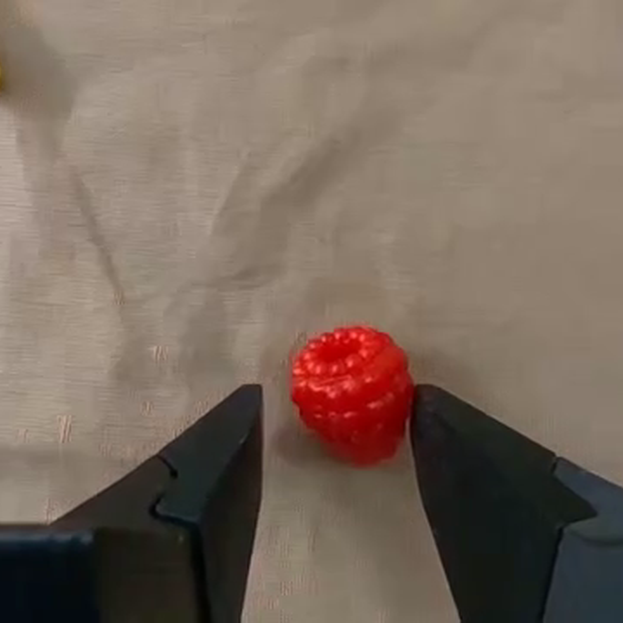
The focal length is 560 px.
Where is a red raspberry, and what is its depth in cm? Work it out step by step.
Position in the image: (352, 379)
Edges: (309, 342), (402, 435)
Apparent size = sqrt((402 - 309)**2 + (435 - 342)**2) = 132 px
True size ~ 2.5 cm
Distance from the camera = focal length * true size / apparent size = 560 * 2.5 / 132 = 10.6 cm
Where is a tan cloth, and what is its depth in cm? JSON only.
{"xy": [525, 180], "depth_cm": 12.1}
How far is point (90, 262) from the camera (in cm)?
11.2
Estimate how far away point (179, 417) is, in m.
0.112
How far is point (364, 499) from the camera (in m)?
0.114
